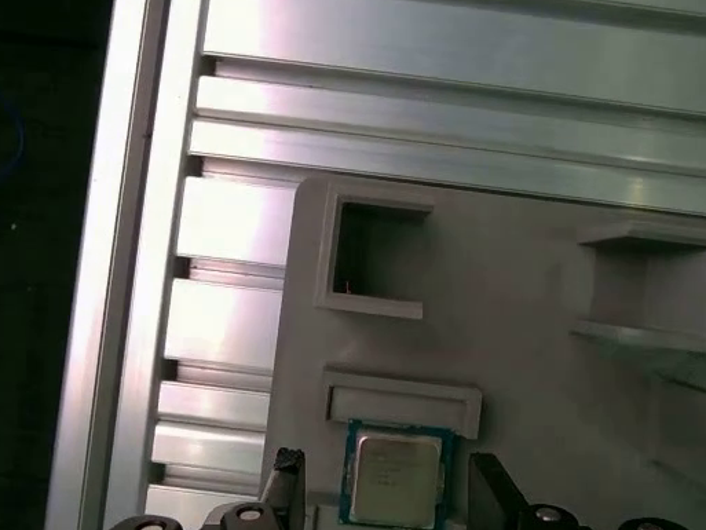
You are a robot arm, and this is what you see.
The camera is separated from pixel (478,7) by 214 millimeters.
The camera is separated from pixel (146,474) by 211 millimeters.
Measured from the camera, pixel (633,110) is 213 millimeters away.
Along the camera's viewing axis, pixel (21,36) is 1065 millimeters out.
